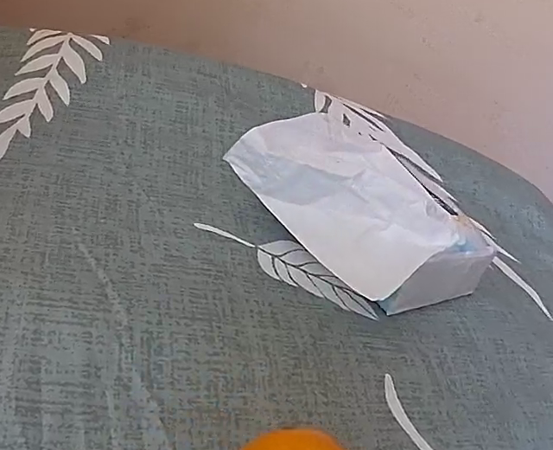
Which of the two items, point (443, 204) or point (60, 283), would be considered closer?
point (60, 283)

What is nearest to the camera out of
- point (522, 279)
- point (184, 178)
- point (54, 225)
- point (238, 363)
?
point (238, 363)

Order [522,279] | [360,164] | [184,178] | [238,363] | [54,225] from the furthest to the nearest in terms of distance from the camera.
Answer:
[522,279] > [184,178] > [360,164] > [54,225] > [238,363]

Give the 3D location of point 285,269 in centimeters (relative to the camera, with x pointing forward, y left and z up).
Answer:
(29.4, -0.5, -2.5)

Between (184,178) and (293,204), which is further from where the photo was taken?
(184,178)

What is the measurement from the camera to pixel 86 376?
19.7 cm

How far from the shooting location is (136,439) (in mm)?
184

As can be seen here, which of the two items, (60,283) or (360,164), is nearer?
(60,283)

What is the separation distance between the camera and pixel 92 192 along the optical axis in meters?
0.293

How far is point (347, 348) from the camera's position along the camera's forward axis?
0.259 metres

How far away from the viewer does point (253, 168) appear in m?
0.291

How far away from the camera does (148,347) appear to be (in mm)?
219

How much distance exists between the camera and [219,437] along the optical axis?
19.7 centimetres

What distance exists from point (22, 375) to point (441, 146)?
1.373ft

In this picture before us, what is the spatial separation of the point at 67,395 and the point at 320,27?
3.076 ft

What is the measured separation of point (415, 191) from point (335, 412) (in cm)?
13.2

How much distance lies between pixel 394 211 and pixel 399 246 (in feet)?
0.065

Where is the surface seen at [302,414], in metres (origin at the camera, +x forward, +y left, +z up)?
(0.221, -0.011, -0.082)

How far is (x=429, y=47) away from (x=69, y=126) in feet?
2.946

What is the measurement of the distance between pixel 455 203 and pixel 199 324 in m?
0.295

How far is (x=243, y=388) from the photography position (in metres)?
0.219

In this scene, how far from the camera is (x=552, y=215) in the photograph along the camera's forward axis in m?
0.504

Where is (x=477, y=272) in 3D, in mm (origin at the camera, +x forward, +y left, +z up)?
(324, -128, -26)
